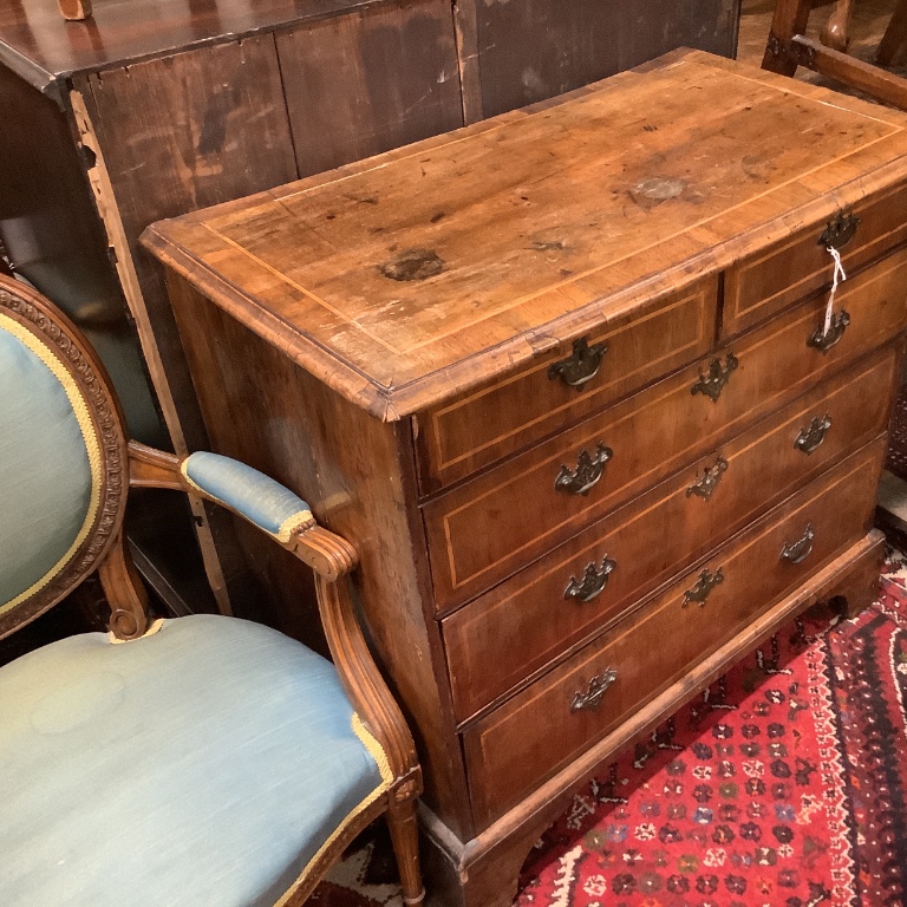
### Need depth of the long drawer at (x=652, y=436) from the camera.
7.0 ft.

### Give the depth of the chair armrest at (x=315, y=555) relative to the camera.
6.6 ft.

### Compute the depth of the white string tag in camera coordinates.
7.4 ft.

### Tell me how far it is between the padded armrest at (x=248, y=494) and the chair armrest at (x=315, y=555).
0.5 ft.

